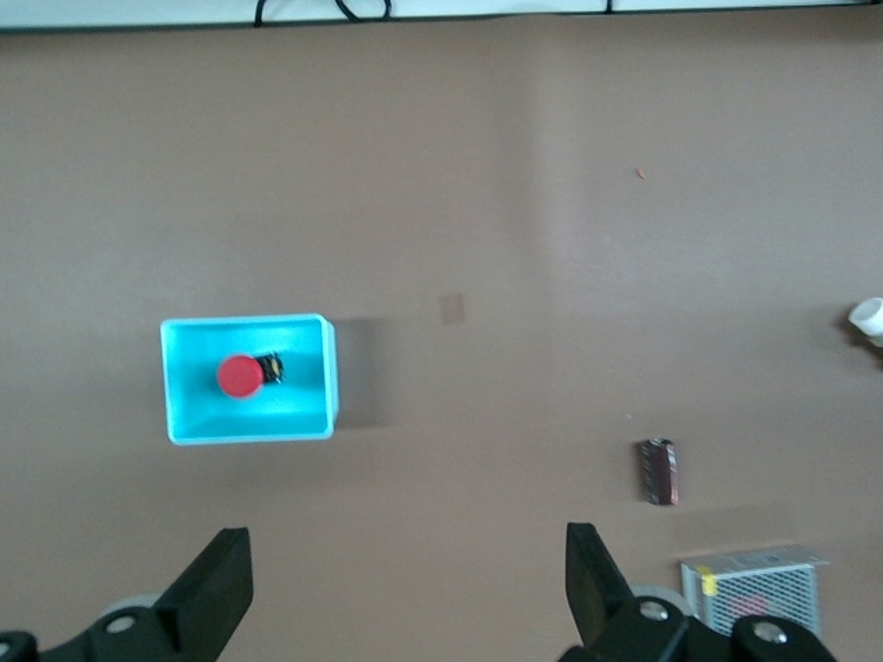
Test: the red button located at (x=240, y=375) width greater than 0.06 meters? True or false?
False.
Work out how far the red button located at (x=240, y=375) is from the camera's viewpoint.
The red button located at (x=240, y=375) sits 46 centimeters from the camera.
